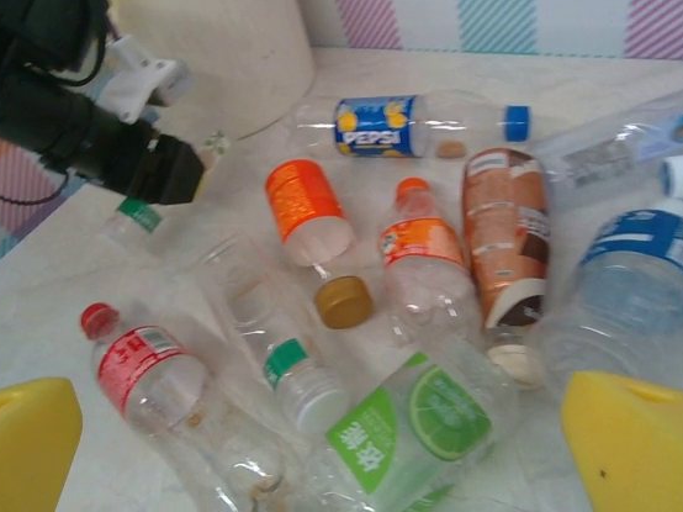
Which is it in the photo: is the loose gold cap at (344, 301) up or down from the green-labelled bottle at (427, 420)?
Up.
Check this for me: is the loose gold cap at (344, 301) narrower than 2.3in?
Yes.
